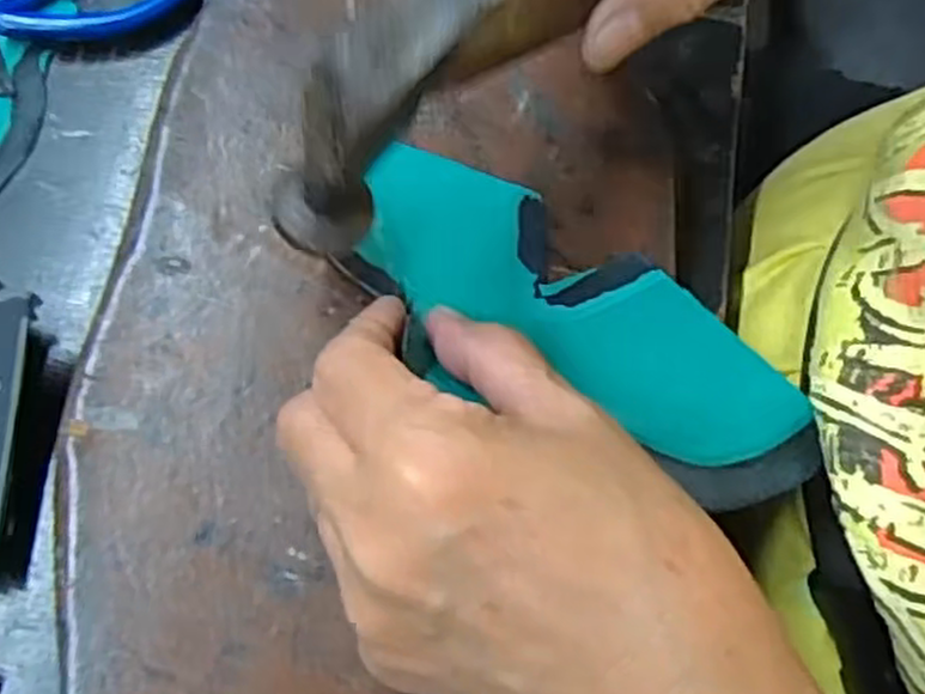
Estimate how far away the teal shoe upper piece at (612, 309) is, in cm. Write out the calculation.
Edges: (355, 250), (819, 460)
Physical span ≈ 15.1 cm
Span in pixels = √((819 - 355)² + (460 - 250)²) = 509 px
Focal length ≈ 870 px
Distance from the camera = focal length · physical span / span in pixels = 870 · 15.1 / 509 = 25.8 cm
